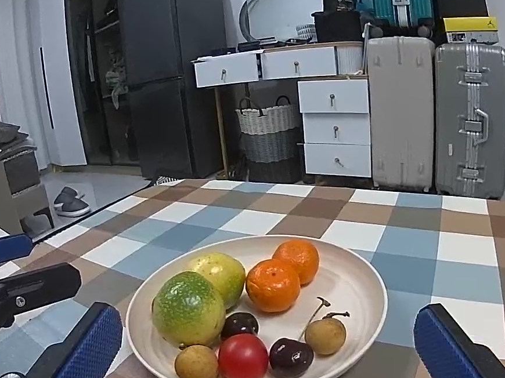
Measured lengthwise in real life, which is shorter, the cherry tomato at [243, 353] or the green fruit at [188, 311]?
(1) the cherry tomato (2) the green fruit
1
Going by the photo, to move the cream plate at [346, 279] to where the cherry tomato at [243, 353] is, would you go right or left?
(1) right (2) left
2
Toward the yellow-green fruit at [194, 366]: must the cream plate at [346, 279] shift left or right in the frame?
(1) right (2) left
2
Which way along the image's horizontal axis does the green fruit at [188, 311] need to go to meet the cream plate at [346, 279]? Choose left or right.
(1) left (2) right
2
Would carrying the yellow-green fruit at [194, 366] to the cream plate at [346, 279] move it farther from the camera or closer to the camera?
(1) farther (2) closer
1
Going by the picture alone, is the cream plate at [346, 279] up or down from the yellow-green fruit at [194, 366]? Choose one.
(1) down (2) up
2
